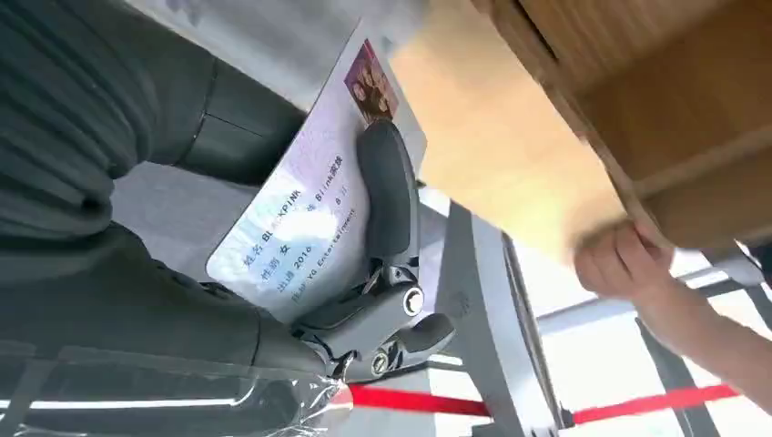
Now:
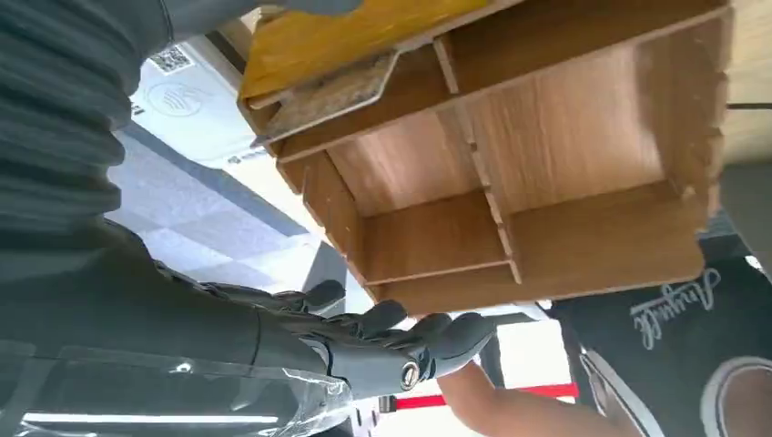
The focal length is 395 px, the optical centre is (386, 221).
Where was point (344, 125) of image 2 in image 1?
out of view
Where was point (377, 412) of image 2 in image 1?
[554, 429]
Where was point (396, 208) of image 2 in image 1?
[642, 49]
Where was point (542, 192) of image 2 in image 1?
out of view
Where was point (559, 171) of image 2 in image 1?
out of view
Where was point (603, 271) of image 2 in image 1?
out of view
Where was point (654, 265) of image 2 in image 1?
out of view
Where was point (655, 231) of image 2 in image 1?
out of view
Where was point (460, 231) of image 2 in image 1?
out of view
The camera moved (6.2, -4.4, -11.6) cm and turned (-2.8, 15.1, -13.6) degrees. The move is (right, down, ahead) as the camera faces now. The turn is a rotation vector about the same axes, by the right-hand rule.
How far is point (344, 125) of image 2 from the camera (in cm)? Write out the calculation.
Same point in image 1: out of view, so can't triangulate
Estimated depth ≈ 20.0 cm
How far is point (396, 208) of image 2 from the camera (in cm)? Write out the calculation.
Same point in image 1: (642, 49)
Lens distortion: small
With the camera's turn undone = (642, 49) rotated by (2.8, -15.1, 13.6) degrees = (547, 97)
Shift in x = 547 - 396 = 151 px
Pixels from centre = 547 - 386 = 161 px
Depth = (focal length · move right - pixels from centre · move ahead) / shift = (395 · 6.2 - 161 · (-11.6)) / 151 = (2449 - (-1867.6)) / 151 = 4316.6 / 151 = 28.6 cm
